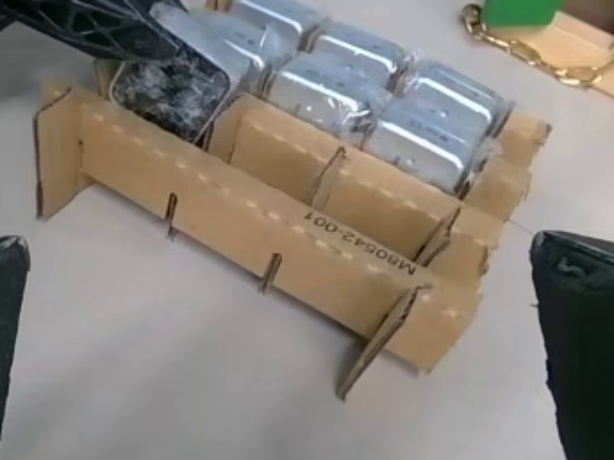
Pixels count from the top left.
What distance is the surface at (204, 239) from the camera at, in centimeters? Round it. Approximately 27cm.
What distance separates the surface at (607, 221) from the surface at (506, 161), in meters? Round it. Approximately 0.09m.
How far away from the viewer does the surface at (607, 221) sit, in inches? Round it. Approximately 15in.
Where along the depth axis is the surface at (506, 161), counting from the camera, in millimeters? Approximately 308mm.
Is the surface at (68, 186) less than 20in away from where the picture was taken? Yes.
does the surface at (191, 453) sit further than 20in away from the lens No.
